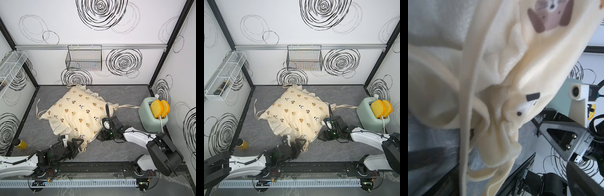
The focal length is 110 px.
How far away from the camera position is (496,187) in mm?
129

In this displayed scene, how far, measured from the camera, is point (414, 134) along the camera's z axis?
0.073 meters

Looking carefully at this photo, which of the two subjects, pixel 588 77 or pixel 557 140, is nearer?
pixel 557 140

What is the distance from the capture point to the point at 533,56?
7.9cm

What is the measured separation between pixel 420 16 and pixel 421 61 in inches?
0.71

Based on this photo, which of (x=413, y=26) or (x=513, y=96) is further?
(x=513, y=96)

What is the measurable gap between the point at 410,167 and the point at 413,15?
0.268 feet

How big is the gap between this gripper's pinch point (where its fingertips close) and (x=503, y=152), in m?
0.014

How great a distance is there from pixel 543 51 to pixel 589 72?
0.843 m

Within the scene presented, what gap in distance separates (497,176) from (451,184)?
62mm

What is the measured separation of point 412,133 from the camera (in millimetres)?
72

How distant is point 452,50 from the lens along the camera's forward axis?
6.4 cm

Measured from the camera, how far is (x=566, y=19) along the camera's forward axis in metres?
0.069

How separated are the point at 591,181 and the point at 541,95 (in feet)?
0.212

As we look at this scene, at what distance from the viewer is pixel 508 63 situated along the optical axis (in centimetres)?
7.9

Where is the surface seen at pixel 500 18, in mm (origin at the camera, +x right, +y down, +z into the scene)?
(-3, -40, 59)

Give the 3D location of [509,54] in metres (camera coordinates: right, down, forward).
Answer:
(0.003, -0.029, 0.076)

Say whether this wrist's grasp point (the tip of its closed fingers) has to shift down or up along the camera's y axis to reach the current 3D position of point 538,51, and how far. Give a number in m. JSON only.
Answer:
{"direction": "up", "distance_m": 0.082}

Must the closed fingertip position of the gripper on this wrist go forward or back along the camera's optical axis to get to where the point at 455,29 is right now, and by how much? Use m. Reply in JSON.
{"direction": "back", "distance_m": 0.034}

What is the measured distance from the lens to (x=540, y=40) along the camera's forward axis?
7.6 cm

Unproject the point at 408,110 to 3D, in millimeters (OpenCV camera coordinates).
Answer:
(-55, 7, 67)

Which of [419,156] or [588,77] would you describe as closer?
[419,156]

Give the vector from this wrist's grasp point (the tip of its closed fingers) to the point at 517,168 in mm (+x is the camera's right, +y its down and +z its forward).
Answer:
(33, 169, 266)

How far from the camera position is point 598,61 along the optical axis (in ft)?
2.275

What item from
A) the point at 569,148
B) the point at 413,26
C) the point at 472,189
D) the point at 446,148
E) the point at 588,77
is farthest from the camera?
the point at 588,77

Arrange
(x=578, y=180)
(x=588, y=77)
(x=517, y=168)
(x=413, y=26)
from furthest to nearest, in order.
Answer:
1. (x=588, y=77)
2. (x=517, y=168)
3. (x=578, y=180)
4. (x=413, y=26)

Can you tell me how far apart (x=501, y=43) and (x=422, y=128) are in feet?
0.240
